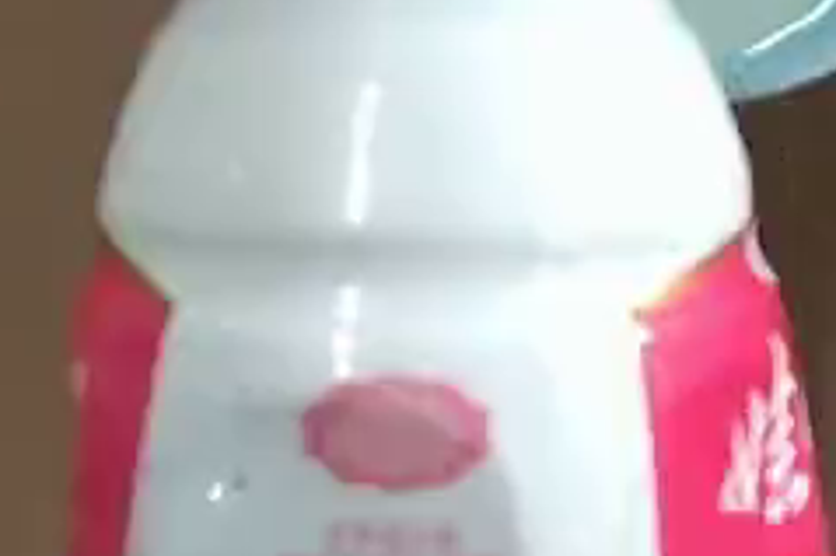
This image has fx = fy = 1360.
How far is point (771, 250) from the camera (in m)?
0.215
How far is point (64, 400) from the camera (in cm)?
23.3
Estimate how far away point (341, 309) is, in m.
0.085
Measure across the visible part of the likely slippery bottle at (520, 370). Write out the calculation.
True size ≈ 4.9 cm
Edges: (78, 370), (795, 370)
Apparent size = 795 − 78 = 717 px
